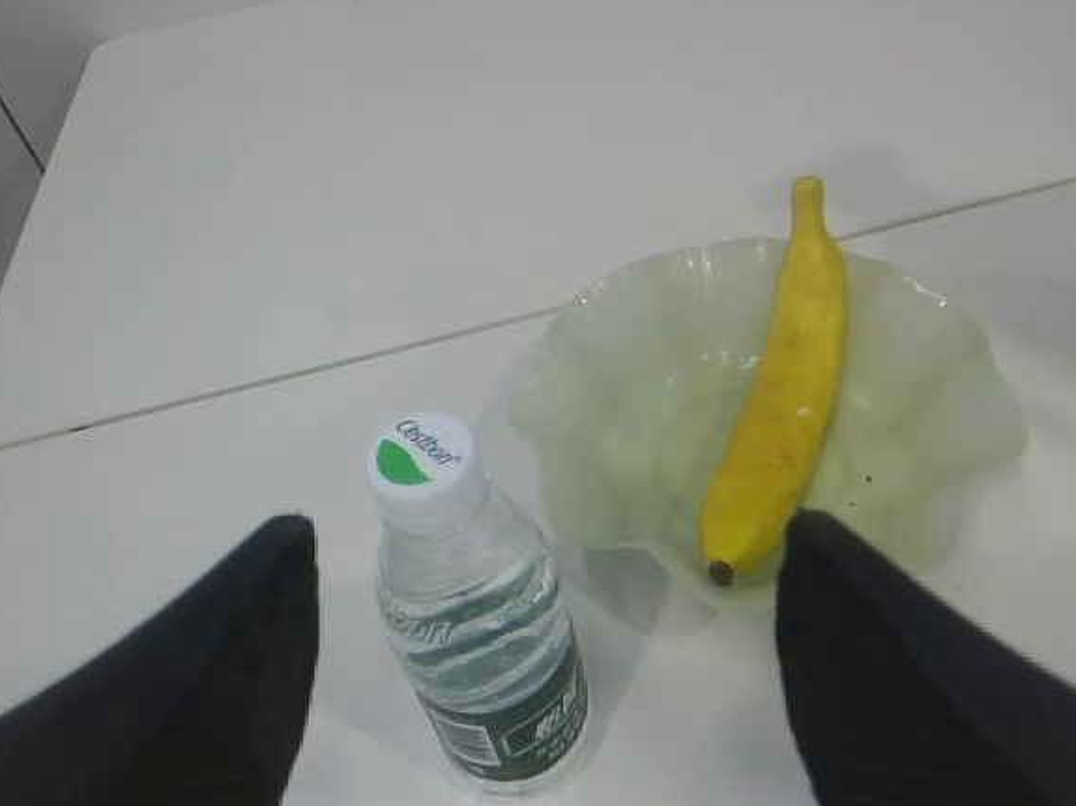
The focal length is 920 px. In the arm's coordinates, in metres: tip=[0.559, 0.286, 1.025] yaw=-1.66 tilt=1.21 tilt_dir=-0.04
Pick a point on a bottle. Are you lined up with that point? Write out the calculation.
Bottle: at (481, 638)
Where the gripper would land, going straight down: below the image
Offset right in the image ≈ -0.036 m
Offset up in the image ≈ 0.077 m
Image right, in the arm's axes = (cos(yaw), sin(yaw)) = (cos(-1.66), sin(-1.66)) = (-0.089, -0.996)
Image up, in the arm's axes = (-sin(yaw), cos(yaw)) = (0.996, -0.089)
Move = offset right × image right + offset up × image up = -0.036 × (-0.089, -0.996) + 0.077 × (0.996, -0.089) = (0.080, 0.029) m
Target = tip + move = (0.559, 0.286) + (0.080, 0.029) = (0.639, 0.315) m
Length of the move = √(0.080² + 0.029²) = 0.085 m
Lined up (within 0.02 m)? 0.085 ≥ 0.02, so no
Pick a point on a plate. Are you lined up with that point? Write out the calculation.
Plate: at (949, 395)
Where the gripper would land, going straight down: below the image
Offset right in the image ≈ 0.159 m
Offset up in the image ≈ 0.226 m
Image right, in the arm's axes = (cos(yaw), sin(yaw)) = (cos(-1.66), sin(-1.66)) = (-0.089, -0.996)
Image up, in the arm's axes = (-sin(yaw), cos(yaw)) = (0.996, -0.089)
Move = offset right × image right + offset up × image up = 0.159 × (-0.089, -0.996) + 0.226 × (0.996, -0.089) = (0.211, -0.178) m
Target = tip + move = (0.559, 0.286) + (0.211, -0.178) = (0.770, 0.108) m
Length of the move = √(0.211² + (-0.178)²) = 0.276 m
Lined up (within 0.02 m)? 0.276 ≥ 0.02, so no
